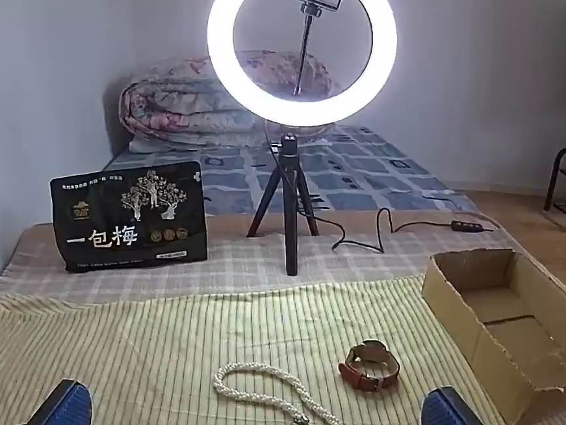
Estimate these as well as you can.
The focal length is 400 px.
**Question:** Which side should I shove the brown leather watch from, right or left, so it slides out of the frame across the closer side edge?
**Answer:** left

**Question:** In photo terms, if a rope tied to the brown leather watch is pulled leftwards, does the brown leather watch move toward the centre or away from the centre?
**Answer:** toward the centre

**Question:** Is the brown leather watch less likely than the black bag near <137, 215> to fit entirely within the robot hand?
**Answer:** no

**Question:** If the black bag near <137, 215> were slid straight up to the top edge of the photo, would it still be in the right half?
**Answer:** no

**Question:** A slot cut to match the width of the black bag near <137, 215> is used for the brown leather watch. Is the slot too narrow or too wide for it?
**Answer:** too wide

